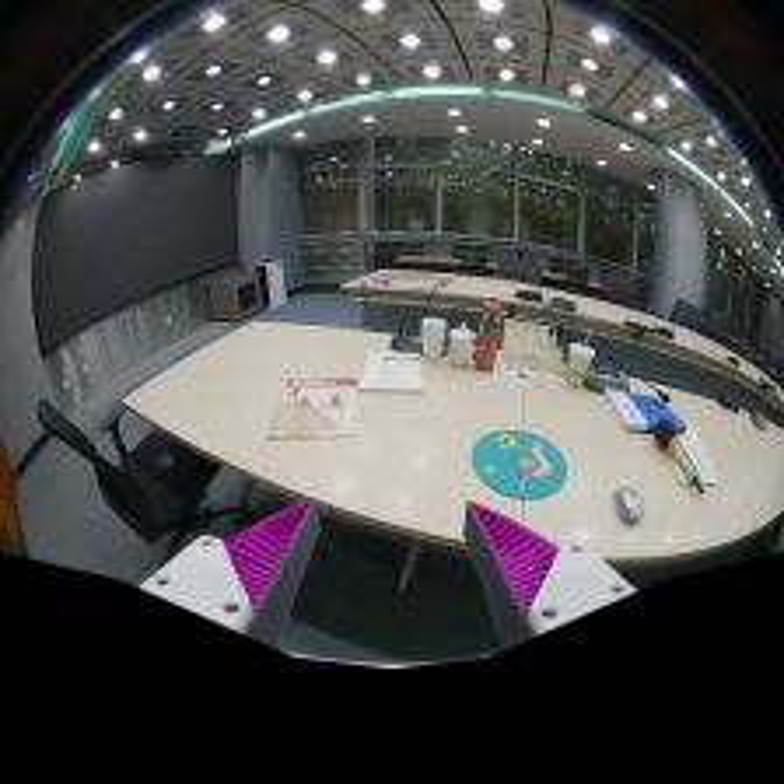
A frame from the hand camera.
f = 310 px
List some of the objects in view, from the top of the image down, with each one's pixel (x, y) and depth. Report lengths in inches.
black office chair: [435, 246]; 169.2 in
black office chair: [383, 250]; 164.7 in
black office chair: [530, 267]; 105.0 in
black office chair: [575, 278]; 106.2 in
black office chair: [617, 288]; 109.8 in
red bottle: [491, 313]; 35.0 in
white bottle: [463, 341]; 37.4 in
green white paper cup: [582, 355]; 32.2 in
white notebook: [383, 372]; 37.5 in
magazine: [309, 407]; 31.1 in
round teal mouse pad: [530, 467]; 23.4 in
silver computer mouse: [631, 505]; 16.9 in

